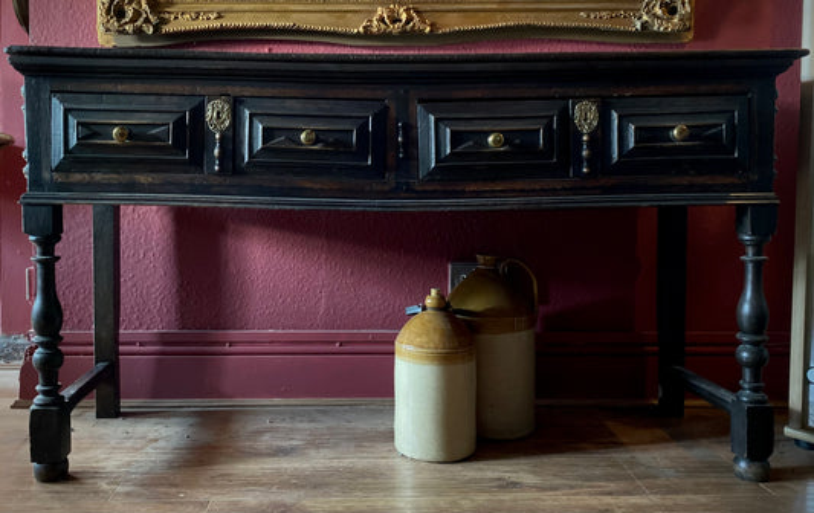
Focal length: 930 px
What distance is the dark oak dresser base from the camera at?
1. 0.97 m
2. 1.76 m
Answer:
2
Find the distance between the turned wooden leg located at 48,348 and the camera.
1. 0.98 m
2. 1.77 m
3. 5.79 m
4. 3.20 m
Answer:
2
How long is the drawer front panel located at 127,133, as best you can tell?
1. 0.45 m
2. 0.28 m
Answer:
2
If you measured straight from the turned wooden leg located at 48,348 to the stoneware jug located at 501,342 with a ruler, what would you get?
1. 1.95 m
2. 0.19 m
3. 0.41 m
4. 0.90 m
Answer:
4
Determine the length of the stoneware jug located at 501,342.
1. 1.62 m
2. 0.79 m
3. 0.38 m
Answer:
3
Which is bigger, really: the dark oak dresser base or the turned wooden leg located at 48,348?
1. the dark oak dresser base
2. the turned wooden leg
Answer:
1
